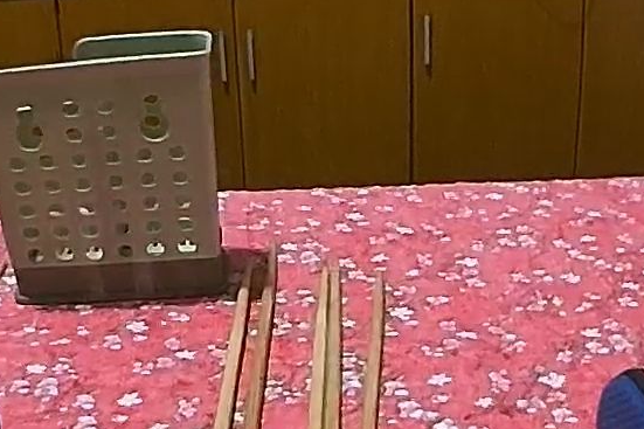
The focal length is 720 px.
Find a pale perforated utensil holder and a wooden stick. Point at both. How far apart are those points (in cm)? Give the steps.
Pale perforated utensil holder: at (97, 146), depth ~ 37.3 cm
Wooden stick: at (375, 341), depth ~ 35.8 cm
Offset across the image ~ 17.6 cm
Depth offset = 37.3 - 35.8 = 1.5 cm
Distance = sqrt(offset across the image**2 + depth offset**2) = sqrt(17.6**2 + 1.5**2) = 17.7 cm
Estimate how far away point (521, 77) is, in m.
1.571
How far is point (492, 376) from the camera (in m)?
0.325
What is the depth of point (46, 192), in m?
0.381
